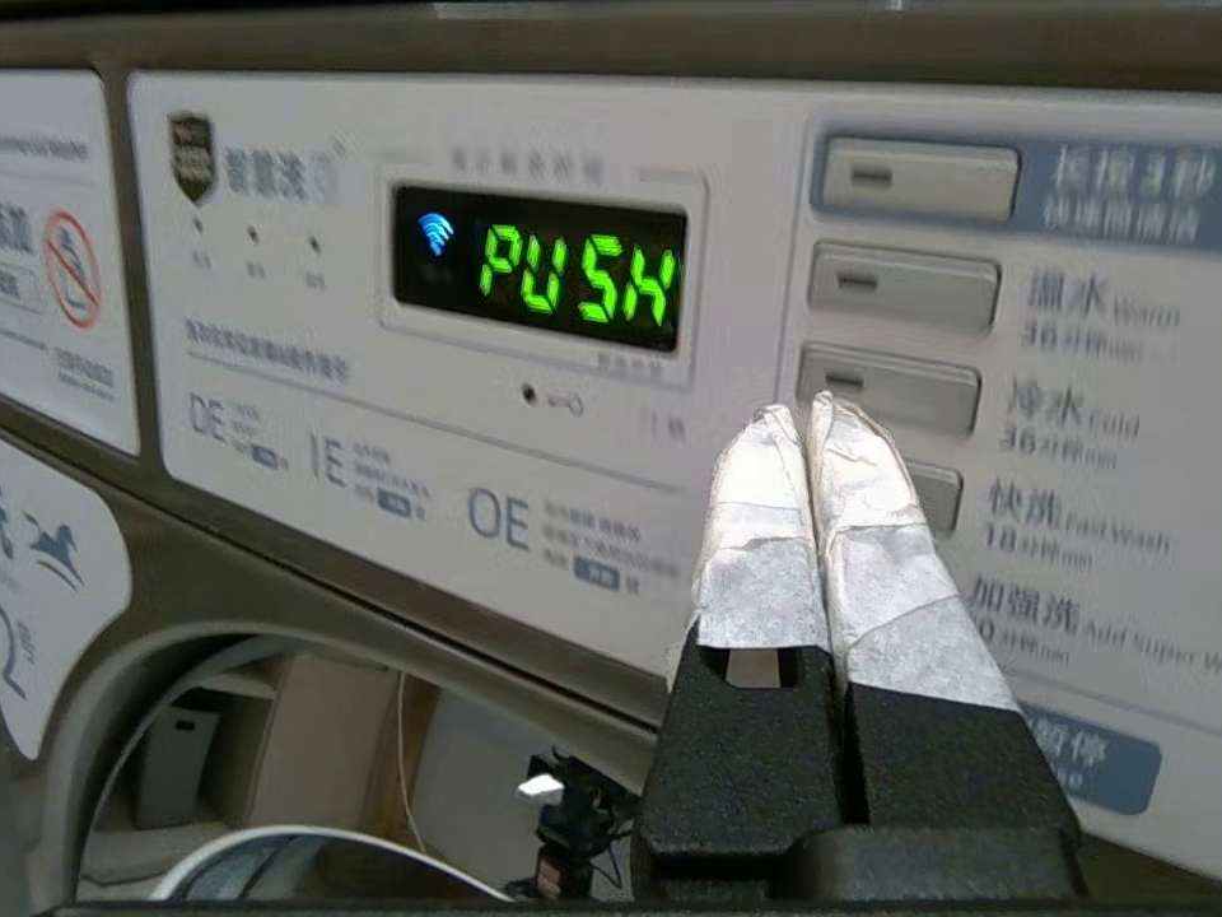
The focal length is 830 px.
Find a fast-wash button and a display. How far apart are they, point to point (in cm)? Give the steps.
Fast-wash button: pixel (887, 176), depth: about 14.5 cm
Display: pixel (559, 265), depth: about 17.5 cm
Gap in the image plane: about 6.5 cm
Depth gap = 17.5 - 14.5 = 3.0 cm
Distance = sqrt(gap in the image plane^2 + depth gap^2) = sqrt(6.5^2 + 3.0^2) = 7.2 cm
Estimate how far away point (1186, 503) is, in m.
0.134
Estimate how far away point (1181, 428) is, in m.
0.132
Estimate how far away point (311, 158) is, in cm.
18.9
